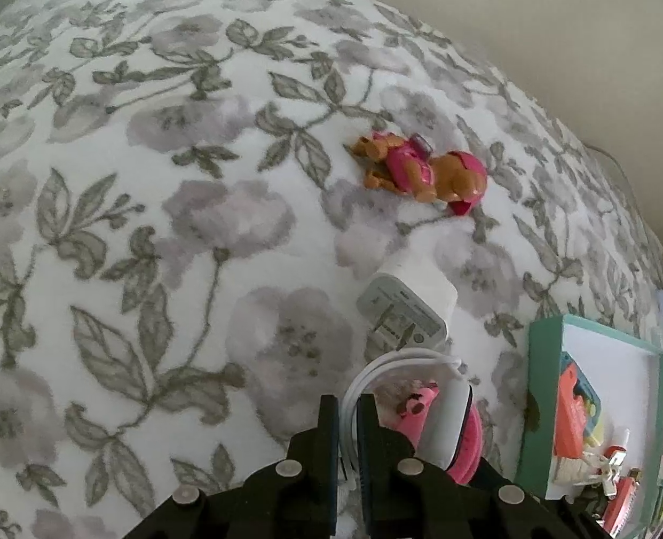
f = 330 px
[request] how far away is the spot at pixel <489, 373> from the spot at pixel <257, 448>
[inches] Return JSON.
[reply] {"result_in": 5.6}
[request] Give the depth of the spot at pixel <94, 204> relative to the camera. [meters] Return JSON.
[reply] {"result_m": 0.144}
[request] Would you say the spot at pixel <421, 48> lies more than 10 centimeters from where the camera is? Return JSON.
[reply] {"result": true}
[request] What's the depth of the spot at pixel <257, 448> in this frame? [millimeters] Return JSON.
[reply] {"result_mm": 132}
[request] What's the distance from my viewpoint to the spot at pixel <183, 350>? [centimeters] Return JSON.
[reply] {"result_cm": 13.7}
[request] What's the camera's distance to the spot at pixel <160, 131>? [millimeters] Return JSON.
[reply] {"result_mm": 167}
